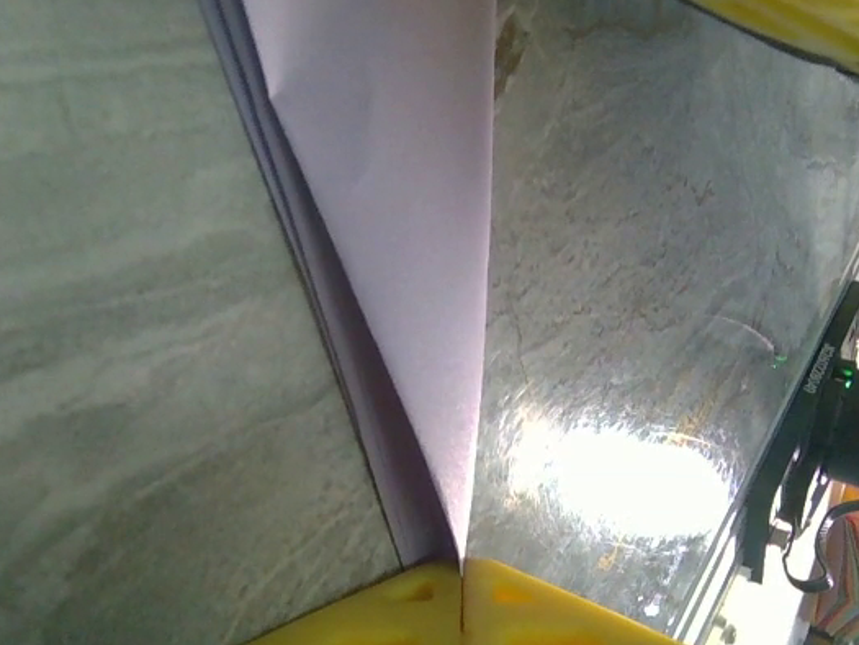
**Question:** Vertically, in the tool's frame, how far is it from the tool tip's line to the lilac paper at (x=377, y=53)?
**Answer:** 72 mm up

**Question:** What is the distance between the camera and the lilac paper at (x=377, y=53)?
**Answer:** 64 mm

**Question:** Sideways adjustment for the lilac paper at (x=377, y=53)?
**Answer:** 8 mm to the left

